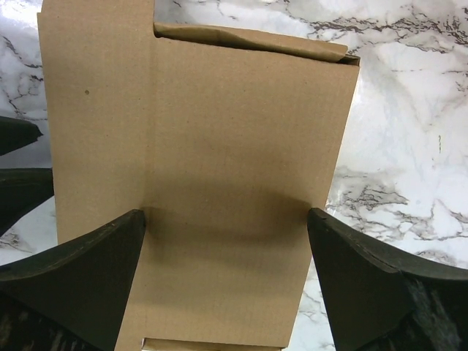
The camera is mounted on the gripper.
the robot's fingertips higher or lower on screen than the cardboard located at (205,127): lower
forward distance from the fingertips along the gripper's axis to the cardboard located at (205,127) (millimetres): 24
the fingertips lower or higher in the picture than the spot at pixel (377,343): higher
